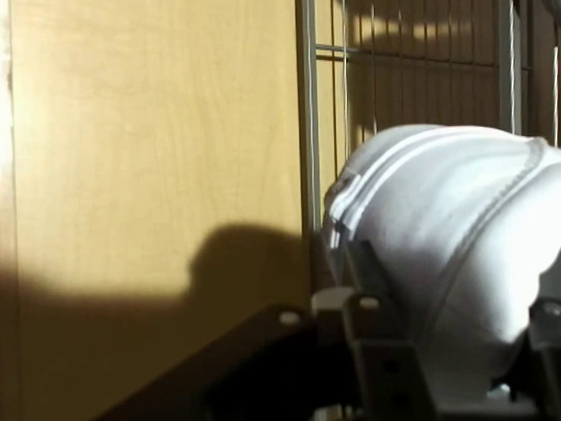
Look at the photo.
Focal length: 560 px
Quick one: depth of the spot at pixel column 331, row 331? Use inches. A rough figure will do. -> The spot at pixel column 331, row 331 has a depth from the camera of 5 inches.
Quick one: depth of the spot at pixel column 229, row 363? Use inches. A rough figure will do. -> The spot at pixel column 229, row 363 has a depth from the camera of 4 inches.
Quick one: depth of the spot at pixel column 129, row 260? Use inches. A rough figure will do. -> The spot at pixel column 129, row 260 has a depth from the camera of 17 inches.
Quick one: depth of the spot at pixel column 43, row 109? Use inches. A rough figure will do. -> The spot at pixel column 43, row 109 has a depth from the camera of 16 inches.
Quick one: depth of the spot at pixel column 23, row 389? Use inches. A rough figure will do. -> The spot at pixel column 23, row 389 has a depth from the camera of 15 inches.
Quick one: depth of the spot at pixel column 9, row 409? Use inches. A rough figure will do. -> The spot at pixel column 9, row 409 has a depth from the camera of 15 inches.
